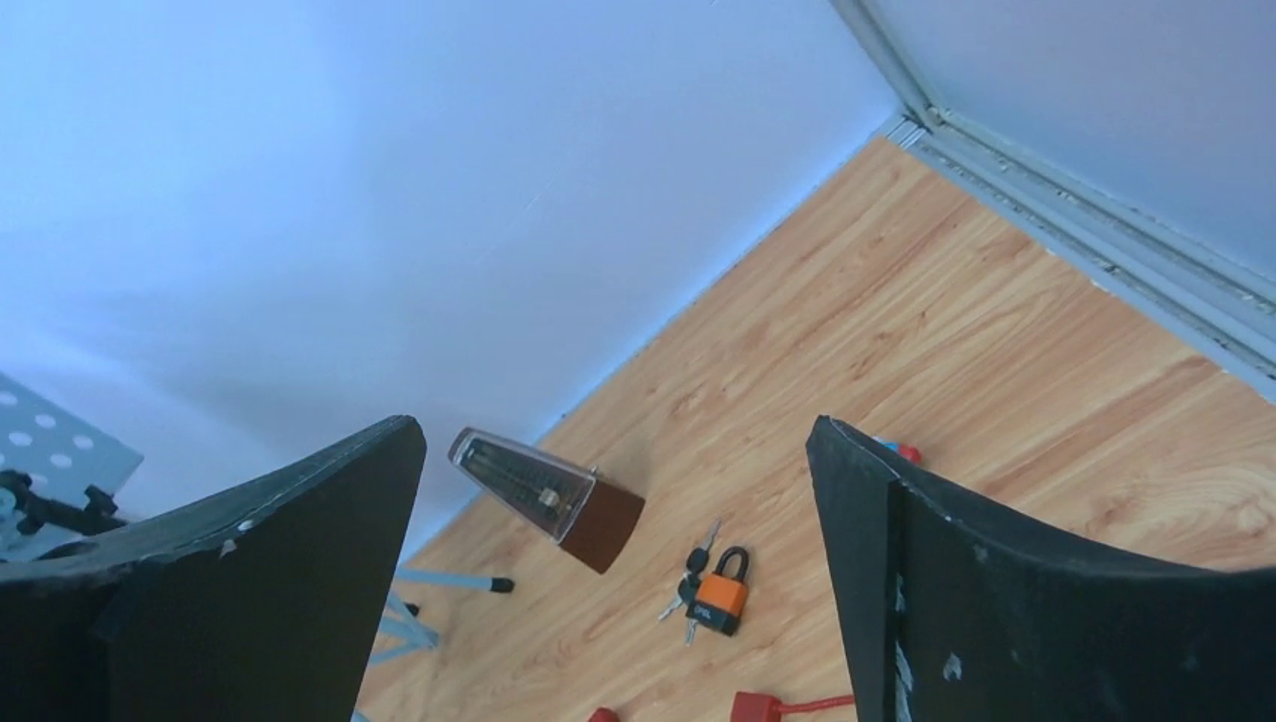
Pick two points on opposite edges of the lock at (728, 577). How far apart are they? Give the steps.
Actual span ≈ 7.6 cm
Edge pixels: (708, 628), (740, 548)
Span in the image = √((740 - 708)² + (628 - 548)²) = 86 px
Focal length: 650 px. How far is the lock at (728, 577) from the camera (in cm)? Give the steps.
Distance from the camera = focal length × actual span / span in the image = 650 × 7.6 / 86 = 57.4 cm
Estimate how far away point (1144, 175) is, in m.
0.450
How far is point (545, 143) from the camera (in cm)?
74.2
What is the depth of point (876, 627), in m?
0.104
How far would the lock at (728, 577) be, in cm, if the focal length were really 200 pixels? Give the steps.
Distance from the camera = focal length × actual span / span in the image = 200 × 7.6 / 86 = 17.7 cm
